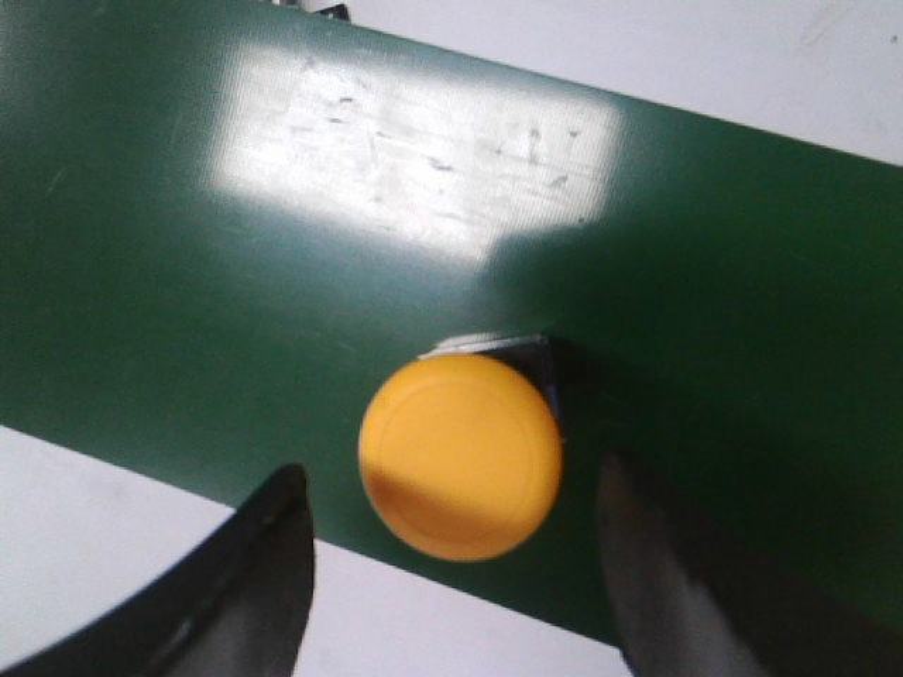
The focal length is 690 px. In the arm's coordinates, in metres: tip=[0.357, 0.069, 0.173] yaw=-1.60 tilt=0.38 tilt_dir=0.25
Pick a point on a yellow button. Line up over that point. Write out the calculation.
Yellow button: pixel (459, 433)
Spot straight below the gripper: (465, 512)
Offset right in the picture ≈ 0.000 m
Offset up in the picture ≈ 0.013 m
Picture right, in the arm's axes = (cos(yaw), sin(yaw)) = (cos(-1.60), sin(-1.60)) = (-0.029, -1.000)
Picture up, in the arm's axes = (-sin(yaw), cos(yaw)) = (1.000, -0.029)
Move = offset right × picture right + offset up × picture up = 0.000 × (-0.029, -1.000) + 0.013 × (1.000, -0.029) = (0.013, 0.000) m
New position = tip + move = (0.357, 0.069) + (0.013, 0.000) = (0.370, 0.069) m
Length of the move = √(0.013² + 0.000²) = 0.013 m
Lined up before moving (within 0.02 m)? 0.013 < 0.02, so yes
